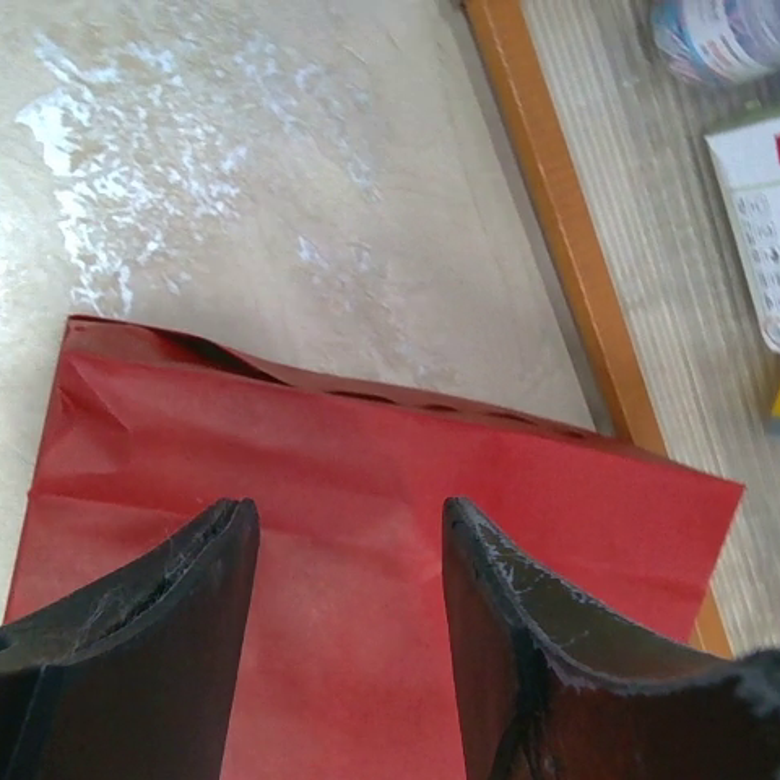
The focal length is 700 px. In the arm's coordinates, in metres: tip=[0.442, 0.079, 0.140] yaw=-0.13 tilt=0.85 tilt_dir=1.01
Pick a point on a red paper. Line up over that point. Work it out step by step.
Red paper: pixel (187, 423)
Where the gripper would land: (281, 471)
Gap right in the image ≈ -0.024 m
Gap up in the image ≈ 0.014 m
Image right, in the arm's axes = (cos(yaw), sin(yaw)) = (cos(-0.13), sin(-0.13)) = (0.992, -0.130)
Image up, in the arm's axes = (-sin(yaw), cos(yaw)) = (0.130, 0.992)
Move = gap right * image right + gap up * image up = -0.024 * (0.992, -0.130) + 0.014 * (0.130, 0.992) = (-0.022, 0.017) m
New position = tip + move = (0.442, 0.079) + (-0.022, 0.017) = (0.420, 0.096) m
Distance to move = sqrt((-0.022)^2 + 0.017^2) = 0.028 m
Lined up before moving (within 0.02 m)? 0.028 >= 0.02, so no
